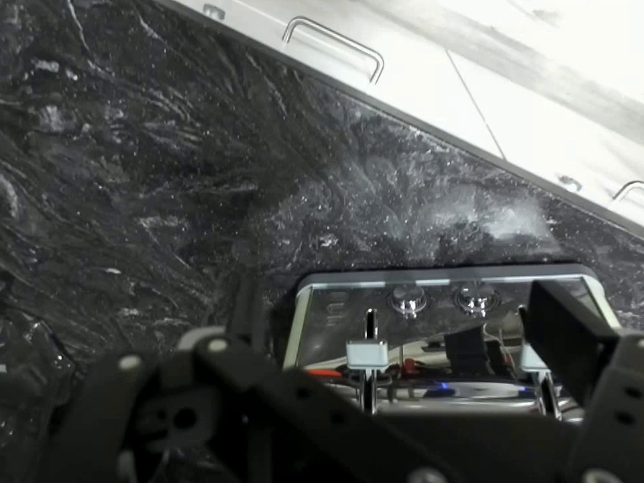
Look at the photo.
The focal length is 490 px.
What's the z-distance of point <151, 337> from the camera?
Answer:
~55.8 centimeters
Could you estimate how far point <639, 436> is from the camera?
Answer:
~8.1 centimeters
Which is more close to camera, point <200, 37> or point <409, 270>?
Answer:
point <200, 37>
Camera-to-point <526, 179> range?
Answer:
~43.2 centimeters
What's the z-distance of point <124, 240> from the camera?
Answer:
~49.8 centimeters
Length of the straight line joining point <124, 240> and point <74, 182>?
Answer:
~7.4 centimeters
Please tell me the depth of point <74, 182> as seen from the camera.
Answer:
~47.4 centimeters
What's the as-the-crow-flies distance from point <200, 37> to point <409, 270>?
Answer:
~27.5 centimeters
